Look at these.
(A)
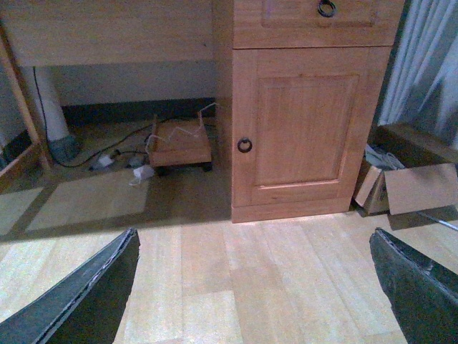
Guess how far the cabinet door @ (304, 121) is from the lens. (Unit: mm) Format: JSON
{"value_mm": 789}

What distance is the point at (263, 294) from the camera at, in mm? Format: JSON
{"value_mm": 715}

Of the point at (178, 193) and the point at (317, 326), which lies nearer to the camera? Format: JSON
{"value": "point at (317, 326)"}

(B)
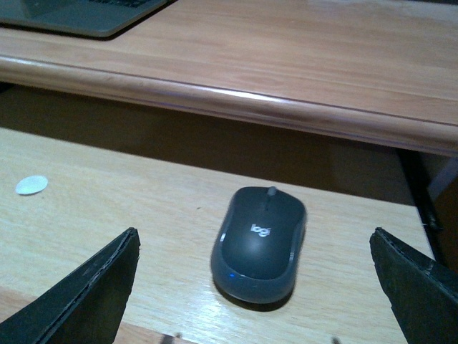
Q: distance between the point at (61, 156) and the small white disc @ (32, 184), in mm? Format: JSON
{"value_mm": 42}

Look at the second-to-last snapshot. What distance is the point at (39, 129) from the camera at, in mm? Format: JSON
{"value_mm": 1252}

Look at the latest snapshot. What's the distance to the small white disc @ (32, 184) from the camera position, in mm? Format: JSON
{"value_mm": 249}

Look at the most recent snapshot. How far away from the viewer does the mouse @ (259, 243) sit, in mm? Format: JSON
{"value_mm": 180}

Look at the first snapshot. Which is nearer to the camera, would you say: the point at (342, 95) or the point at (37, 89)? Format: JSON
{"value": "point at (342, 95)"}

